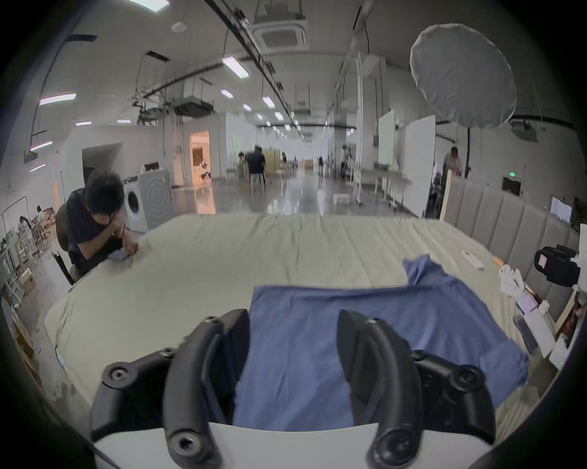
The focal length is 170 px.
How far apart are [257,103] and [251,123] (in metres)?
0.98

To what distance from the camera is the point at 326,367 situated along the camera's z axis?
250 millimetres

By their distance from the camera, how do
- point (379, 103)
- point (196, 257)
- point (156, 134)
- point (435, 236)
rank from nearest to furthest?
point (196, 257)
point (435, 236)
point (379, 103)
point (156, 134)

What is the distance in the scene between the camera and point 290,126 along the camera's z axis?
6445 millimetres

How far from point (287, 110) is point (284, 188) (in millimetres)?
4277

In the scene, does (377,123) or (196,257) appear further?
(377,123)

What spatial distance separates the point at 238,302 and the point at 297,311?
145mm

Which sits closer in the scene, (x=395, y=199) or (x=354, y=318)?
(x=354, y=318)

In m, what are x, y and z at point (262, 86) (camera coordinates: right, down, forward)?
(-1.203, -5.797, 5.070)

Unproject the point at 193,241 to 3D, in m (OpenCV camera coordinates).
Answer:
(-0.451, 0.029, 0.701)

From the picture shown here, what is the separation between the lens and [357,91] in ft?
16.28

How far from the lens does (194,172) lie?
6.30m

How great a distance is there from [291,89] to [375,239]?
8075mm

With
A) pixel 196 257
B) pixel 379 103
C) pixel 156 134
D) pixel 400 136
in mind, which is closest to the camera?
pixel 196 257

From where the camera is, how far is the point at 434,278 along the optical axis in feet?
1.42

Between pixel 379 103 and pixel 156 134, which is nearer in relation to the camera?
pixel 379 103

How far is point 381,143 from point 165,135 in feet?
25.53

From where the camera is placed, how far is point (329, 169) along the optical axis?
22.411ft

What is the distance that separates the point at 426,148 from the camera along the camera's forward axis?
2.08m

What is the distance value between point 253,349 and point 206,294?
21.4 cm

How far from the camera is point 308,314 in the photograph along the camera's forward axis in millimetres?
369

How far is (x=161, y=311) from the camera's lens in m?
0.33

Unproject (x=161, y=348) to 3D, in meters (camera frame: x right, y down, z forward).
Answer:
(-0.275, 0.236, 0.242)
